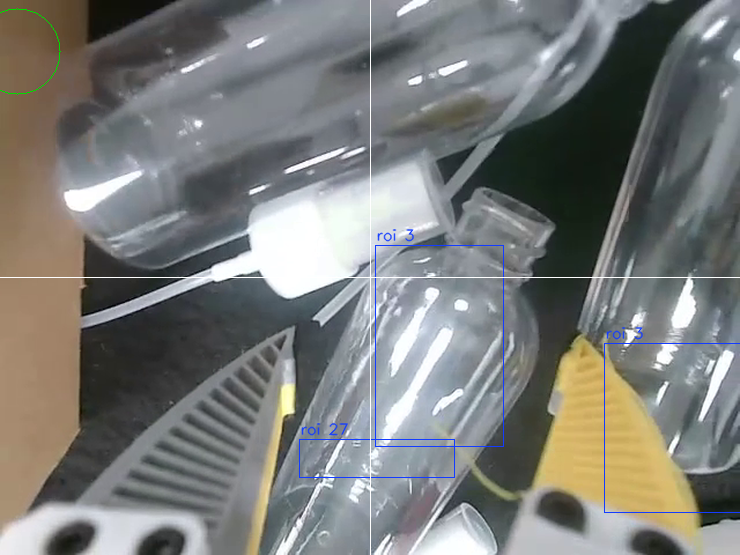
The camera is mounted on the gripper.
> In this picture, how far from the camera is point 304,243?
11.5 cm
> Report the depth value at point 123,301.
14.7 cm
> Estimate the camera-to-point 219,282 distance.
14.4 cm
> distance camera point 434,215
11.2 cm
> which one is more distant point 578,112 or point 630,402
point 578,112
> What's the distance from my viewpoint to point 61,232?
12.2 cm
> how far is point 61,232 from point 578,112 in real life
12.4 cm
